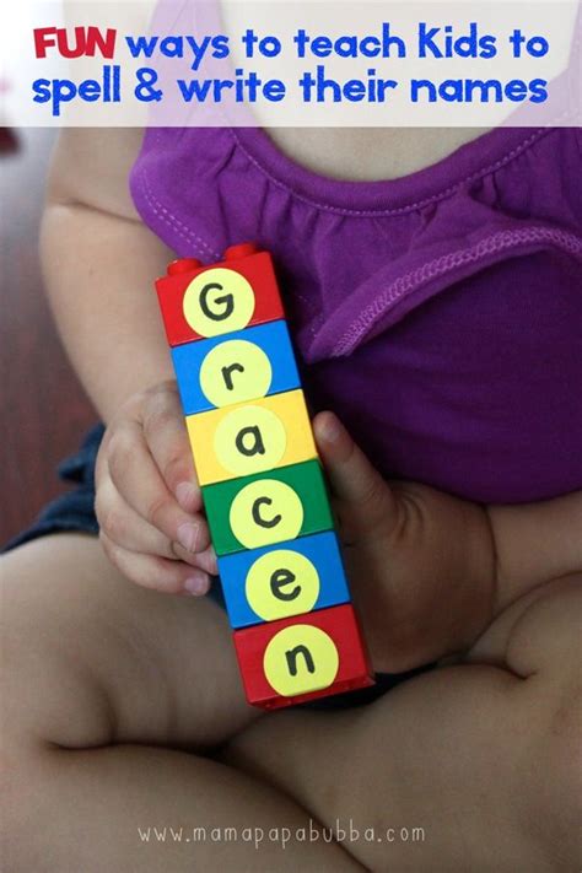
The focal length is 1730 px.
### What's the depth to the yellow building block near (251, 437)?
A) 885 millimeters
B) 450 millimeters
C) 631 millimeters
B) 450 millimeters

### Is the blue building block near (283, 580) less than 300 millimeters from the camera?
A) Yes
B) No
B) No

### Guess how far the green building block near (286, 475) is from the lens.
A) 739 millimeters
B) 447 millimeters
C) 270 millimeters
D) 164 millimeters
B) 447 millimeters

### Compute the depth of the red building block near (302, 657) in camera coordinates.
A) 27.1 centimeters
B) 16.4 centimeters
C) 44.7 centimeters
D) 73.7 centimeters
C) 44.7 centimeters

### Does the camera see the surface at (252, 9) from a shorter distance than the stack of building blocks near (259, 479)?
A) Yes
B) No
B) No

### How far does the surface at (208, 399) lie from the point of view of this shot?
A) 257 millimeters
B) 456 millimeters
B) 456 millimeters

